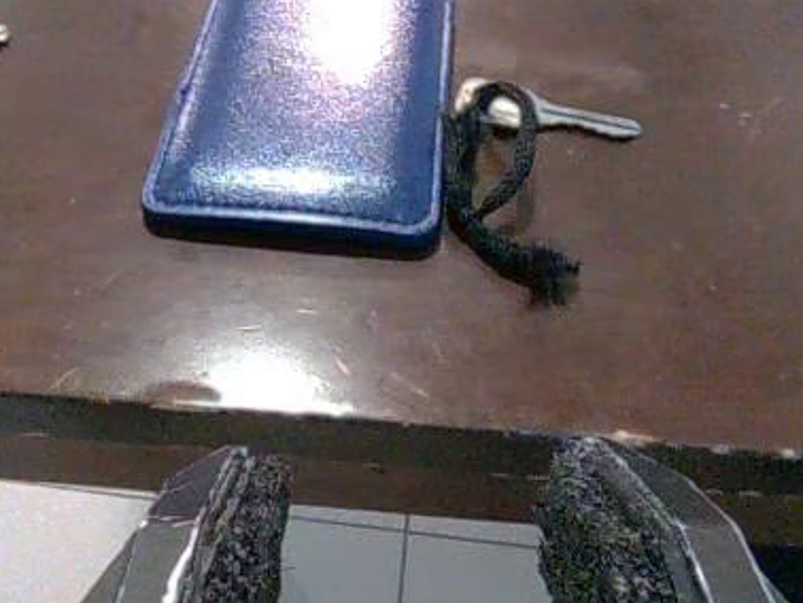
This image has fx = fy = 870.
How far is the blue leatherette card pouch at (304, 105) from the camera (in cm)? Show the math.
True size ≈ 6.7 cm
Edge pixels: (175, 97), (440, 115)
Size in pixels = √((440 − 175)² + (115 − 97)²) = 266 px
Distance from the camera = focal length × true size / size in pixels = 870 × 6.7 / 266 = 21.9 cm
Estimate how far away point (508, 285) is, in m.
0.196
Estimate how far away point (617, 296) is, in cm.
19.5
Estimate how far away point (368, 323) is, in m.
0.189
